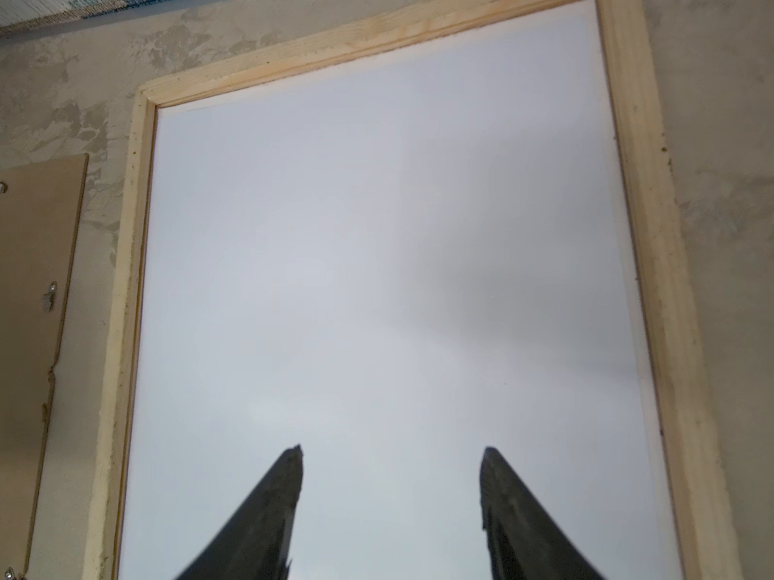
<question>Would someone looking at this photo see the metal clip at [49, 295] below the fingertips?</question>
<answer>no</answer>
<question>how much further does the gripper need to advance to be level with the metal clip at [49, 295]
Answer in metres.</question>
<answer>about 0.177 metres</answer>
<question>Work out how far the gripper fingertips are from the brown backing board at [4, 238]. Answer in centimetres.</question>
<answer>about 41.0 centimetres</answer>
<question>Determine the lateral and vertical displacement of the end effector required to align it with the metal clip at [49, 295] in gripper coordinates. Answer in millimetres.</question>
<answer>left by 277 millimetres and down by 39 millimetres</answer>
